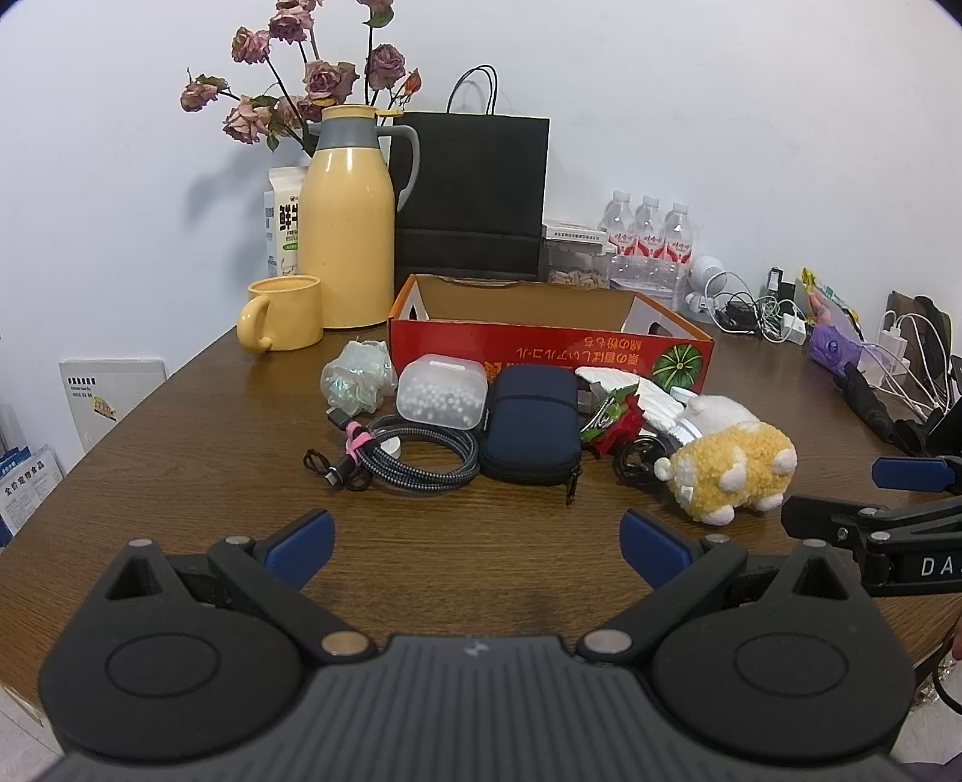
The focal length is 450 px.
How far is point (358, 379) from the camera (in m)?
0.346
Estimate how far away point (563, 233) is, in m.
0.645
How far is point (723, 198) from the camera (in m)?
0.763
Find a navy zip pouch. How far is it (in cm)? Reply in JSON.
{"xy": [533, 430], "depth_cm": 31.6}
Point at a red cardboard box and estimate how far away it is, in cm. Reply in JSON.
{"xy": [512, 310], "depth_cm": 62.4}
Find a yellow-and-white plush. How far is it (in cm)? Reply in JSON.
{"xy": [746, 462], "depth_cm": 25.6}
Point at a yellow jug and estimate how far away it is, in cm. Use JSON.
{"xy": [346, 210], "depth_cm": 52.2}
